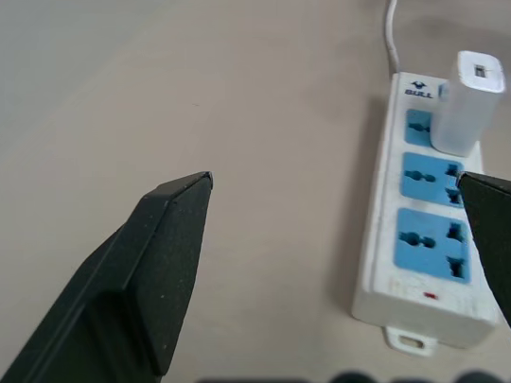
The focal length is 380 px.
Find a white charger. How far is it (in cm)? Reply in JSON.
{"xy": [473, 90], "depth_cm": 18.4}
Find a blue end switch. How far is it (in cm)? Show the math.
Location: (431, 246)
Endpoints: (396, 237), (468, 253)
Span in the image = sqrt((468 - 396)^2 + (253 - 237)^2) = 74 px
Actual span: about 3.2 cm
Distance from the camera = focal length * actual span / span in the image = 380 * 3.2 / 74 = 16.4 cm
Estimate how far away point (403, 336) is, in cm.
17.4
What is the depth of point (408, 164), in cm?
20.8
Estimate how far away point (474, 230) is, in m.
0.096
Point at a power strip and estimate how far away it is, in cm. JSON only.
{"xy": [423, 288], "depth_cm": 16.0}
